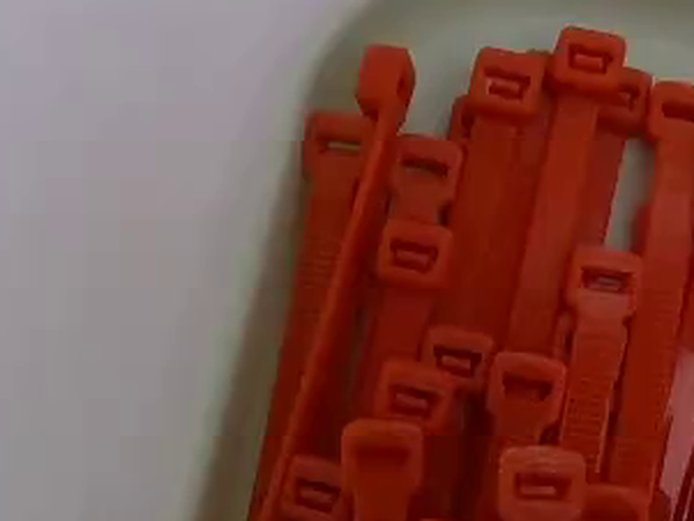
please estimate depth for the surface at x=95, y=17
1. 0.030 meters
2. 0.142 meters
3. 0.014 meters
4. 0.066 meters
2.

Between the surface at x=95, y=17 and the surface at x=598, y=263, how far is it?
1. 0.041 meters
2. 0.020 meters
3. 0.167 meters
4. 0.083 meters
4.

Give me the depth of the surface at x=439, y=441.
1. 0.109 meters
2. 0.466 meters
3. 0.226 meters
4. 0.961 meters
1.

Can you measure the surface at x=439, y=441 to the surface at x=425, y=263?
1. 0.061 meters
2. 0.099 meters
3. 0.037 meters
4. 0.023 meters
4.

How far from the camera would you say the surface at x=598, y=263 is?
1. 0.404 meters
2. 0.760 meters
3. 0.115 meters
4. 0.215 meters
3.

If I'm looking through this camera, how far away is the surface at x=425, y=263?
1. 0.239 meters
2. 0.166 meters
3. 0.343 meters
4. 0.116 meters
4.

